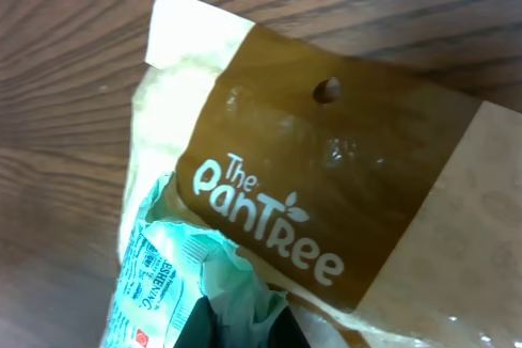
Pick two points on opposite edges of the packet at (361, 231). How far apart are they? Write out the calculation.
True size ~ 6.7 cm
Edges: (331, 323), (414, 78)
Size in the image = sqrt((414 - 331)**2 + (323 - 78)**2) = 259 px
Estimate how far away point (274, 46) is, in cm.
10.6
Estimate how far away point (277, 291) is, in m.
0.09
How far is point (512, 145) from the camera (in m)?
0.07
